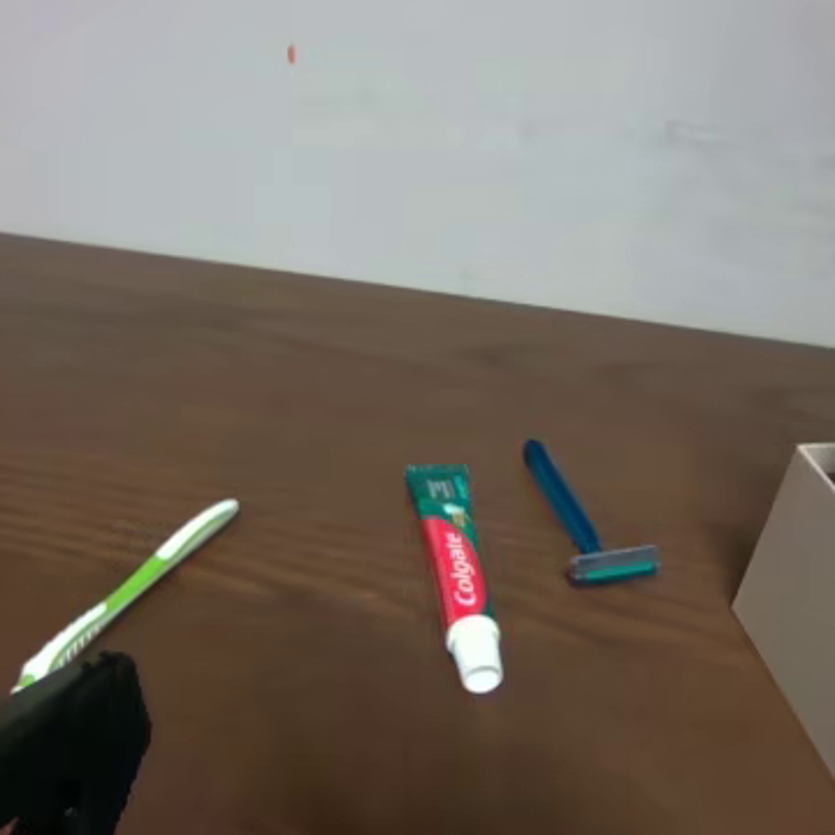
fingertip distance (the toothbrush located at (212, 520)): 11.3 in
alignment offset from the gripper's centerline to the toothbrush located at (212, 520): 5.0 in to the left; 4.9 in down
